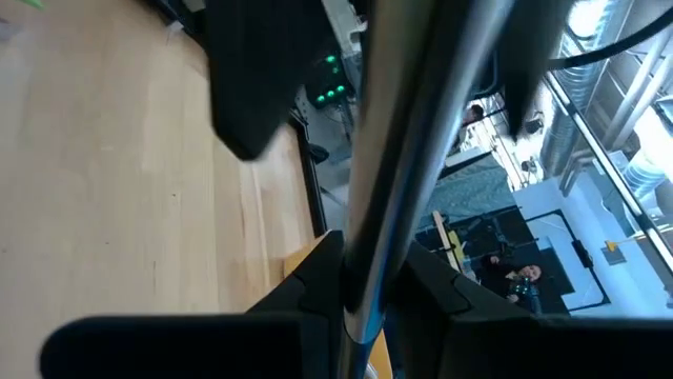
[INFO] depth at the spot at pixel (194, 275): 33 centimeters
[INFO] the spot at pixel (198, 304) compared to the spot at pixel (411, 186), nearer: the spot at pixel (411, 186)
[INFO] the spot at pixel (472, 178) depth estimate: 422 centimeters
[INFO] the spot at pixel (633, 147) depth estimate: 361 centimeters
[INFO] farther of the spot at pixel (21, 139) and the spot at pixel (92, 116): the spot at pixel (92, 116)
